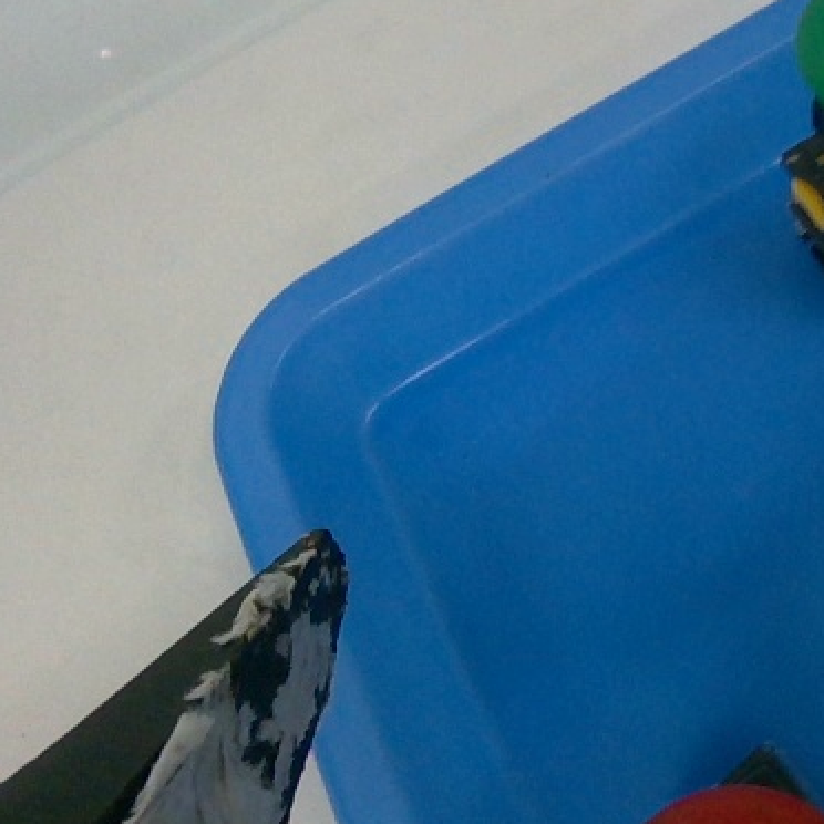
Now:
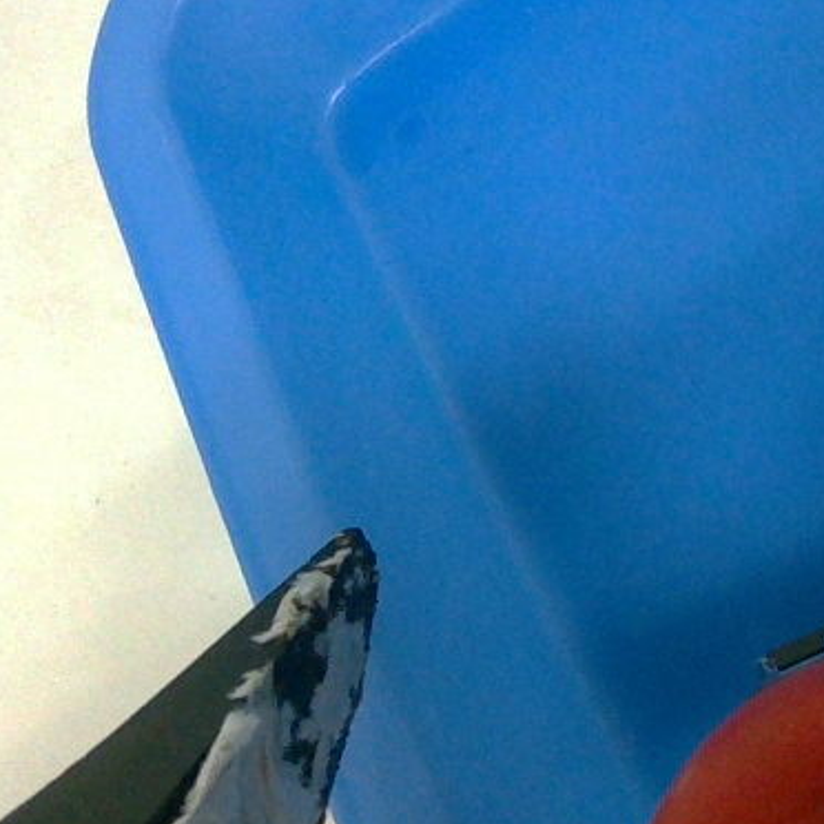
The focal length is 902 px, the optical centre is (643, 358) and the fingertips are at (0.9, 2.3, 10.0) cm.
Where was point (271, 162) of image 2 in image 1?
[329, 455]
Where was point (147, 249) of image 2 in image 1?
[244, 508]
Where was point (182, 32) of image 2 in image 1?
[281, 375]
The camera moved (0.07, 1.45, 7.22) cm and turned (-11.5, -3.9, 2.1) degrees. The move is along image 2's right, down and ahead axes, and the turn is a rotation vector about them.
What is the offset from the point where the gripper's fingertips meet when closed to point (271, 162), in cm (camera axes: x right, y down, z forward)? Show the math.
In image 1: (329, 455)
Lens distortion: small
Without the rotation = (329, 455) rotated by (11.5, 3.9, -2.1) degrees = (398, 283)
Disparity in x = 398 - 271 = 127 px
Pixels from centre = 398 - 643 = -245 px
Depth = (focal length * move right - pixels from centre * move ahead) / disparity = (902 * 0.07 - (-245) * 7.22) / 127 = (63.14 - (-1768.9)) / 127 = 1832.04 / 127 = 14.4 cm
Right of the camera = (x - centre x) * depth / focal length = (271 - 643) * 14.4 / 902 = -5.9 cm
Down from the camera = (y - centre y) * depth / focal length = (162 - 358) * 14.4 / 902 = -3.1 cm
Offset = (right, down, depth) - fingertips = (-5.9, -3.1, 14.4) - (0.9, 2.3, 10.0) = (-6.8, -5.4, 4.4) cm
Between the fingers? no
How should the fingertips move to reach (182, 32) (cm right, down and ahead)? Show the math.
In image 1: (281, 375)
Lens distortion: small
Without the rotation = (281, 375) rotated by (11.5, 3.9, -2.1) degrees = (343, 206)
Disparity in y = 206 - 32 = 174 px
Pixels from centre = 206 - 358 = -152 px
Depth = (focal length * move down - pixels from centre * move ahead) / disparity = (902 * 1.45 - (-152) * 7.22) / 174 = (1307.9 - (-1097.44)) / 174 = 2405.34 / 174 = 13.8 cm
Right of the camera = (x - centre x) * depth / focal length = (182 - 643) * 13.8 / 902 = -7.1 cm
Down from the camera = (y - centre y) * depth / focal length = (32 - 358) * 13.8 / 902 = -5.0 cm
Offset = (right, down, depth) - fingertips = (-7.1, -5.0, 13.8) - (0.9, 2.3, 10.0) = (-8.0, -7.3, 3.8) cm
Between the fingers? no
